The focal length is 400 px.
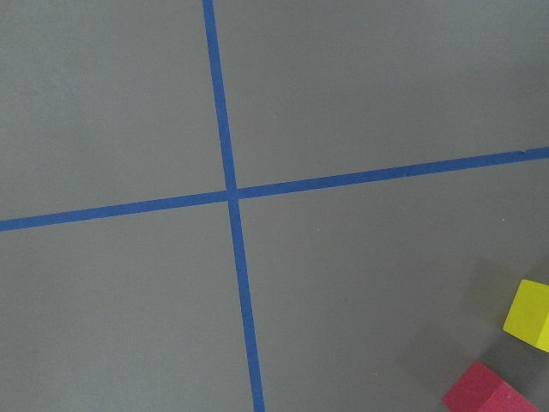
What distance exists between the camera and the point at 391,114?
368 mm

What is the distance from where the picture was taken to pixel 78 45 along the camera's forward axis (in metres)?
0.386

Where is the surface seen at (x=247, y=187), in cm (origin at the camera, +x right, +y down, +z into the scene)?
(-2.5, -1.9, 37.4)

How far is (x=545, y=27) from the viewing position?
363 mm

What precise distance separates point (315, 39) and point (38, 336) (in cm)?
38.7

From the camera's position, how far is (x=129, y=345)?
377 mm

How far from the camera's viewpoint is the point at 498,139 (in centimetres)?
36.3

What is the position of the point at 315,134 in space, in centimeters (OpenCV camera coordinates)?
(3.8, -6.9, 37.2)

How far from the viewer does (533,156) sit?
36.1cm

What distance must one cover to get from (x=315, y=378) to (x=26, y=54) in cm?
41.8

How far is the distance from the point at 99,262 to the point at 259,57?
0.808 feet

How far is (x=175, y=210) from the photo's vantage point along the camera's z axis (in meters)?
0.377

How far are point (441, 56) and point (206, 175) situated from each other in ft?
0.802

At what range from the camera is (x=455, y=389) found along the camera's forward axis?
1.161 feet

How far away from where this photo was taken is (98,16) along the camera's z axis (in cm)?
38.5

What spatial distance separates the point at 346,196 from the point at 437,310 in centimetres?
13.1

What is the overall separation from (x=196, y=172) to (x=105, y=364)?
0.664 feet

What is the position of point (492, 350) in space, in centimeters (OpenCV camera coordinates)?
(19.8, 12.9, 36.0)
